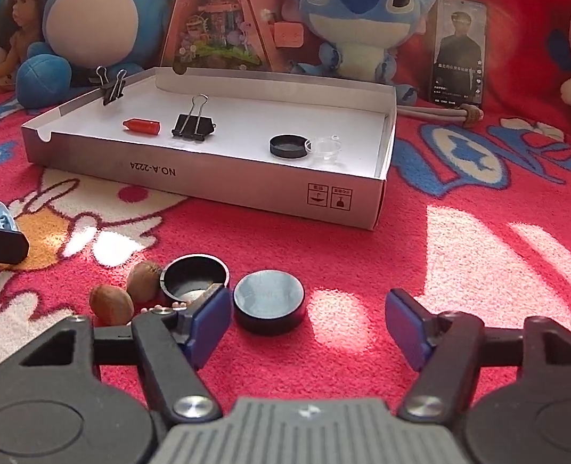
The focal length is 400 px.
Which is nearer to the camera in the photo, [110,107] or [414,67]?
[110,107]

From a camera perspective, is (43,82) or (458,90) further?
(458,90)

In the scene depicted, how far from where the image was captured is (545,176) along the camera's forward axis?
301mm

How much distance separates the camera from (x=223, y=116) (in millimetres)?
389

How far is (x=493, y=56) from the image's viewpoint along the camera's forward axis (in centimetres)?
44.6

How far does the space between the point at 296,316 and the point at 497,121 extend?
0.394 metres

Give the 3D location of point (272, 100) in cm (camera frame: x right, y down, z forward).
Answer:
(-1.6, -14.8, 43.2)

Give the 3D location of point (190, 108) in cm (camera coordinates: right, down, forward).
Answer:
(-10.5, -13.2, 40.8)

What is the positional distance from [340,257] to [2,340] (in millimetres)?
183

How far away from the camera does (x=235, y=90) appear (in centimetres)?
44.0

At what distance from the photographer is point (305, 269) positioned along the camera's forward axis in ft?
0.687

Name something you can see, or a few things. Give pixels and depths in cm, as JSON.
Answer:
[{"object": "open black cup", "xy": [195, 275], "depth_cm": 19.6}, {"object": "black round lid", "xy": [268, 299], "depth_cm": 17.8}]

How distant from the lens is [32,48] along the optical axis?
45.3 centimetres

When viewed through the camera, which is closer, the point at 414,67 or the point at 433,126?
the point at 433,126

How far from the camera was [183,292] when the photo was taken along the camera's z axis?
187 millimetres

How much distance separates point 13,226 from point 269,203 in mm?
166

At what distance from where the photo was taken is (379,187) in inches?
8.66

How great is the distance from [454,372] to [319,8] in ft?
1.464
